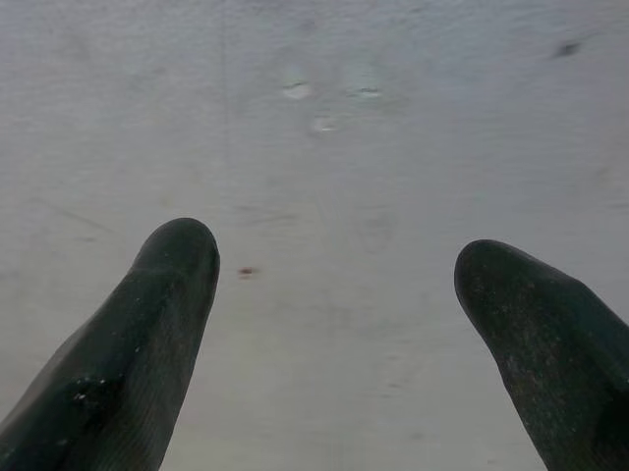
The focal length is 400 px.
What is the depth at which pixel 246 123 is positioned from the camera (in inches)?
9.52

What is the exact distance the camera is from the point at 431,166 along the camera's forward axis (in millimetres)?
253

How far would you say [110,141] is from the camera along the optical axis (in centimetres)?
25.3

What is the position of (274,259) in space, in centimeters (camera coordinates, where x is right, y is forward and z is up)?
(-3.2, 30.2, -1.9)

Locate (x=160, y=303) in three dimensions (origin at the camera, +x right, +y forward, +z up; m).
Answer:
(-0.027, 0.067, -0.012)

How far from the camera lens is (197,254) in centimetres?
8.7

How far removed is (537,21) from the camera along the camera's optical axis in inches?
8.03

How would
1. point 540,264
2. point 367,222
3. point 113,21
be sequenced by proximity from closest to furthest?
point 540,264 → point 113,21 → point 367,222

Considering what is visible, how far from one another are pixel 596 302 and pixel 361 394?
0.358 m

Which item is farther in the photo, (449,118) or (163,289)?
(449,118)

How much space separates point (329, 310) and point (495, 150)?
17.5 centimetres

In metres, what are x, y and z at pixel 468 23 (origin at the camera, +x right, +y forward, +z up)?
(0.079, 0.206, 0.111)

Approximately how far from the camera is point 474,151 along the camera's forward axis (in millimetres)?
246

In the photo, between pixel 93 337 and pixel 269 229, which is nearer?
pixel 93 337

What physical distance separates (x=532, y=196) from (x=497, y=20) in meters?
0.115

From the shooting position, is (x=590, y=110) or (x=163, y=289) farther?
(x=590, y=110)

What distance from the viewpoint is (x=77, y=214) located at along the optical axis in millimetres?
288

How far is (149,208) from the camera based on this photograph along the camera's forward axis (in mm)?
281

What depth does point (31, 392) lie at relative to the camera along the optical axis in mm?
55

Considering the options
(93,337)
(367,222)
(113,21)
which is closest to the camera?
(93,337)

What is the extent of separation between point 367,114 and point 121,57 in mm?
144

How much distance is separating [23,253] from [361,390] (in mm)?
318

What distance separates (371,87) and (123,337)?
8.02 inches
